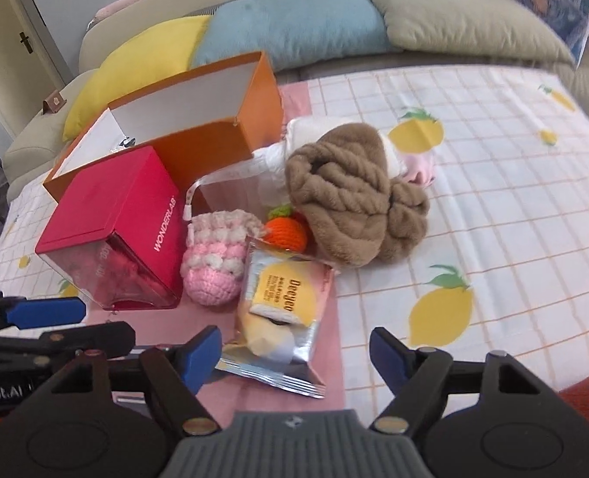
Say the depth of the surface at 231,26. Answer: 60.6 cm
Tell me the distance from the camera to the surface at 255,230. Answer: 30.7 cm
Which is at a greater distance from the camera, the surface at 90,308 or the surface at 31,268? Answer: the surface at 31,268
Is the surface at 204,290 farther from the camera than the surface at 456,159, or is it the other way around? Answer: the surface at 456,159
